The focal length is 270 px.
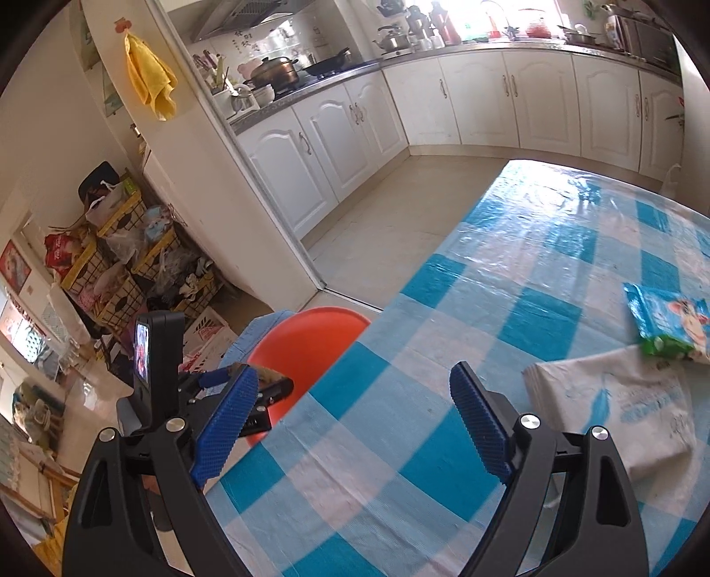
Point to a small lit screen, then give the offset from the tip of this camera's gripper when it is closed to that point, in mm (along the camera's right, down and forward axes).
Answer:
[142, 352], offset (-166, 8, 30)

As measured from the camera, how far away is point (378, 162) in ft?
5.373

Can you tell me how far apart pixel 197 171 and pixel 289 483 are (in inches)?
34.48

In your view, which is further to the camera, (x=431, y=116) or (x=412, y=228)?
(x=431, y=116)

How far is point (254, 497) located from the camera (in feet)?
0.490

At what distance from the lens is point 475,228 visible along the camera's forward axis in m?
0.260

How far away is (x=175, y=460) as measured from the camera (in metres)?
0.050

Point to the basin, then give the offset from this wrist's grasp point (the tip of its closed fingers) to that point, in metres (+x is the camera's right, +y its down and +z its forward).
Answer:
(310, 341), offset (-0.069, 0.033, 0.262)

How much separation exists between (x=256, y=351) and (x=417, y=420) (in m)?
0.277

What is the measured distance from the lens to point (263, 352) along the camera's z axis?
373 millimetres

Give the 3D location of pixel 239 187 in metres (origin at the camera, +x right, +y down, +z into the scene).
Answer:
(-0.395, -0.357, 0.811)

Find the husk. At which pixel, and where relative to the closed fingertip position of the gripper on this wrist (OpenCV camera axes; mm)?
(266,375), offset (-91, 44, 124)

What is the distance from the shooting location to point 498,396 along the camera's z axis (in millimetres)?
83

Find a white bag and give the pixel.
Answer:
(621, 412)

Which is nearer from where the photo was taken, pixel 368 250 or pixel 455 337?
pixel 455 337

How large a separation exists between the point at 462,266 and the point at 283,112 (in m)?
1.267

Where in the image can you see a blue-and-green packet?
[666, 323]

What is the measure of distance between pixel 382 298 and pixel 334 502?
0.936 meters

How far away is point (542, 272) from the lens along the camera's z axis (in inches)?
7.67

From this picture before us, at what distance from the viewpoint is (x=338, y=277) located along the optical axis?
1.227m

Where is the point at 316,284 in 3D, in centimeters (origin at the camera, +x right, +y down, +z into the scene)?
(-17.3, -4.3, 117.5)

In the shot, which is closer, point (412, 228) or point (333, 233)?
point (412, 228)

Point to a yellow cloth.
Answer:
(148, 77)
